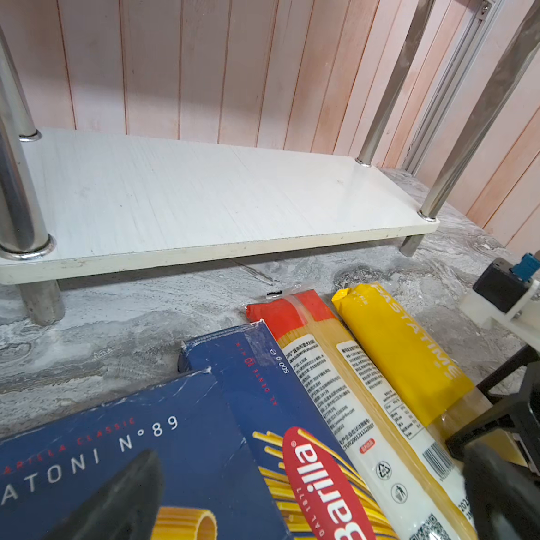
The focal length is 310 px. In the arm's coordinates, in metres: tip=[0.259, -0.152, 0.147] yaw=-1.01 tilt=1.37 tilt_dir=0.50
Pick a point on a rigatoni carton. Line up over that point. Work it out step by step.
Rigatoni carton: at (46, 460)
Spot straight below the gripper: (265, 537)
Offset right in the image ~ -0.097 m
Offset up in the image ~ 0.018 m
Image right, in the arm's axes = (cos(yaw), sin(yaw)) = (cos(-1.01), sin(-1.01)) = (0.532, -0.847)
Image up, in the arm's axes = (-sin(yaw), cos(yaw)) = (0.847, 0.532)
Move = offset right * image right + offset up * image up = -0.097 * (0.532, -0.847) + 0.018 * (0.847, 0.532) = (-0.036, 0.092) m
New position = tip + move = (0.259, -0.152) + (-0.036, 0.092) = (0.223, -0.060) m
Distance to move = sqrt((-0.036)**2 + 0.092**2) = 0.099 m
Lined up to begin with (within 0.02 m)? 0.099 >= 0.02, so no
